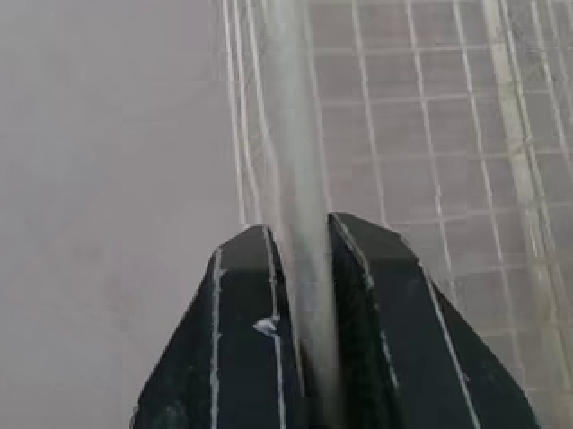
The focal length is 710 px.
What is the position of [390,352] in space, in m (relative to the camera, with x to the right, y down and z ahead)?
(0.009, 0.013, 0.067)

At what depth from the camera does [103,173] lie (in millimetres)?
168

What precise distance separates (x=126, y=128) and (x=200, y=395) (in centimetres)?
11.8

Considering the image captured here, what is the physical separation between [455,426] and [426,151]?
0.134m

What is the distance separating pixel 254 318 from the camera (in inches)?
2.74

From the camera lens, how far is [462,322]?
0.235ft

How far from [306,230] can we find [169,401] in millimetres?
25

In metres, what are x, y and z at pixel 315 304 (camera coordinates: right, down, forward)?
(0.003, 0.010, 0.078)

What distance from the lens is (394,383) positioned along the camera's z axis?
65mm

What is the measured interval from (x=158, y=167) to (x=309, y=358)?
104 millimetres

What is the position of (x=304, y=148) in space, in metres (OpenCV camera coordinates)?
(0.002, -0.008, 0.085)

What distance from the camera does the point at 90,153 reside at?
16.8 centimetres

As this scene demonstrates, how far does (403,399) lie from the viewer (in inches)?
2.52

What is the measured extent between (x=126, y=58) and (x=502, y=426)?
139 mm

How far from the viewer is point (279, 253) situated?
80mm

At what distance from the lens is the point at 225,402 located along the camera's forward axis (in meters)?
0.062

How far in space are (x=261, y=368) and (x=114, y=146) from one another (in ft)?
0.381

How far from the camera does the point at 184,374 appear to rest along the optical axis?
66 millimetres
